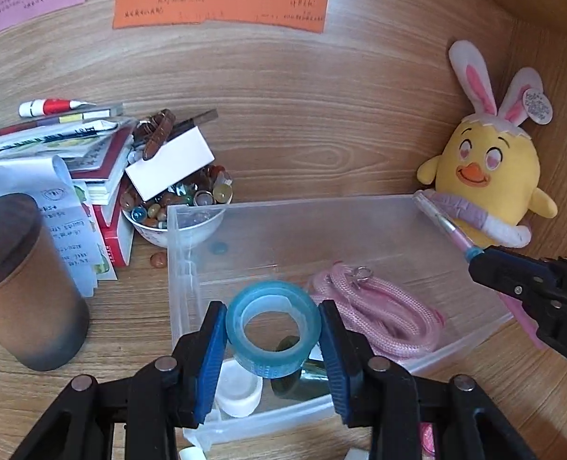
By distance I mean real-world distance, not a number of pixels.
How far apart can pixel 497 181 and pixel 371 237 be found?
0.175 meters

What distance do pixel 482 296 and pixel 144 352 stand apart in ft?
0.963

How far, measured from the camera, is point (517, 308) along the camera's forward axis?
0.425 ft

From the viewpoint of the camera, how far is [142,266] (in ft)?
0.843

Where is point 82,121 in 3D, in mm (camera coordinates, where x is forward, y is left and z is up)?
(163, 145, 80)

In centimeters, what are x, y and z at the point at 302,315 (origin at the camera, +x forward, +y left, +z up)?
(12.0, -0.8, -3.6)

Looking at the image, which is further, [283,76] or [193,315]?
[283,76]

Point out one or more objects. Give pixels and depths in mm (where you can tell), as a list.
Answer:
- clear bin (452,346)
- tape roll (271,330): 225 mm

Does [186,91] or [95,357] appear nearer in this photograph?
[95,357]

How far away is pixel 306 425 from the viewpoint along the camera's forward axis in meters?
0.167

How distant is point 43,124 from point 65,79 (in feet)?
0.221

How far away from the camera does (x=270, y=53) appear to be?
25.3cm

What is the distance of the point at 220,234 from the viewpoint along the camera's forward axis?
0.240 metres

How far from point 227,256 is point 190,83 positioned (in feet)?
0.575

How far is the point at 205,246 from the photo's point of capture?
0.810 feet

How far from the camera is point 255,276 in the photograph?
0.265m

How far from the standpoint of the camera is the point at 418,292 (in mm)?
275

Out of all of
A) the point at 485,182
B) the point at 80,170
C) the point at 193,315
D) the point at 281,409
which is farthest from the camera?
the point at 485,182
